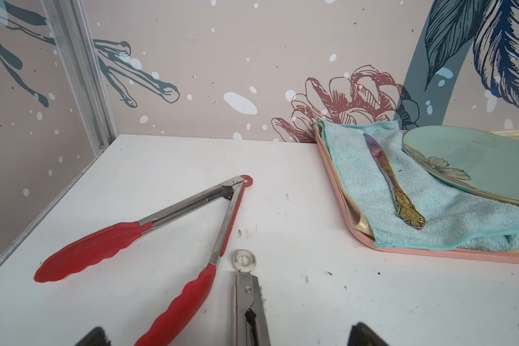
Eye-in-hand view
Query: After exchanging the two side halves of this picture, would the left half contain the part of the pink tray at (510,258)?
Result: yes
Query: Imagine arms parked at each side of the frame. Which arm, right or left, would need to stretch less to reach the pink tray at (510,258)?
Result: right
